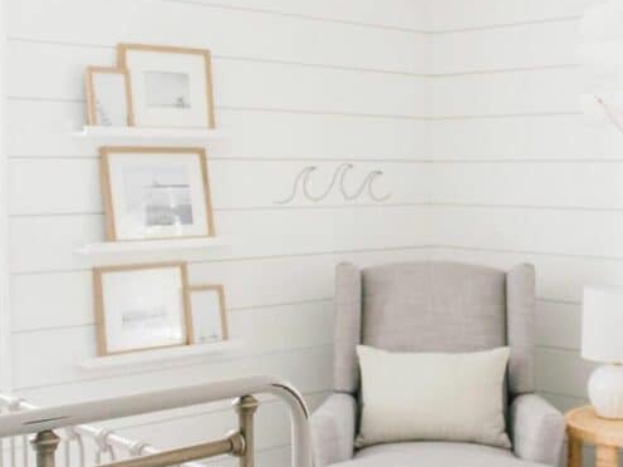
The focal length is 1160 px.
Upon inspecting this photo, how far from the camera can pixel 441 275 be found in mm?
3820

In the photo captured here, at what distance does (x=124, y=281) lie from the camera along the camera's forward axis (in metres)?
3.41

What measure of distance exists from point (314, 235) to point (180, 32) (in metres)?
0.86

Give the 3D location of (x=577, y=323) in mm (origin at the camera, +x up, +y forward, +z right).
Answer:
(-305, 3967, 901)

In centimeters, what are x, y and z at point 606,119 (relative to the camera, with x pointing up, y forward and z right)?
(35, 363, 91)

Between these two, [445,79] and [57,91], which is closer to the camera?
[57,91]

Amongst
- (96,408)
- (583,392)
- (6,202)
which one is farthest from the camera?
(583,392)

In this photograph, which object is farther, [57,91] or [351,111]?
[351,111]

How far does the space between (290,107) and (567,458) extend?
1471 millimetres

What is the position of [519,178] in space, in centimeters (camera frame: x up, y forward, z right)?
(19, 412, 73)

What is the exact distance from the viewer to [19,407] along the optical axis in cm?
235

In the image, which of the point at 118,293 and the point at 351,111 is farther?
the point at 351,111

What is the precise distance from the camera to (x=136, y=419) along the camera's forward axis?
3500mm

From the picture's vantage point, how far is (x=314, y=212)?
399 centimetres

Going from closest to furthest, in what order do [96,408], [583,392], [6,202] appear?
1. [96,408]
2. [6,202]
3. [583,392]

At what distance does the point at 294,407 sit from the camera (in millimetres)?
1874

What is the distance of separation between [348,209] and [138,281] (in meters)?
0.95

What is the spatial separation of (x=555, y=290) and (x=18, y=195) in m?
1.88

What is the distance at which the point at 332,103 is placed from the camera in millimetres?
4041

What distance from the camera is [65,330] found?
10.8 ft

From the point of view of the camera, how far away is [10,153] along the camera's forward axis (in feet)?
10.4

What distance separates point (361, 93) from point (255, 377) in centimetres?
243

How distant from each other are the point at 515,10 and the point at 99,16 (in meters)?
1.52
